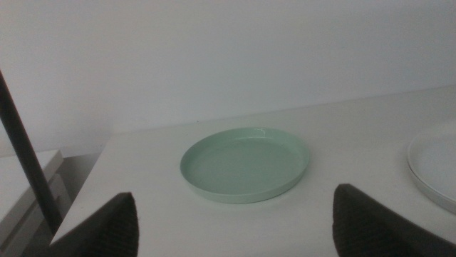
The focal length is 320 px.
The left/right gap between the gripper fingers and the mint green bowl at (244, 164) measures 2 centimeters to the right.
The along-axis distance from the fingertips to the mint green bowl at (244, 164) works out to 32 centimeters.
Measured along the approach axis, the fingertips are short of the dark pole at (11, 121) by 25 centimeters.
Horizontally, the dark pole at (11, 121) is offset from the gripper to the left.
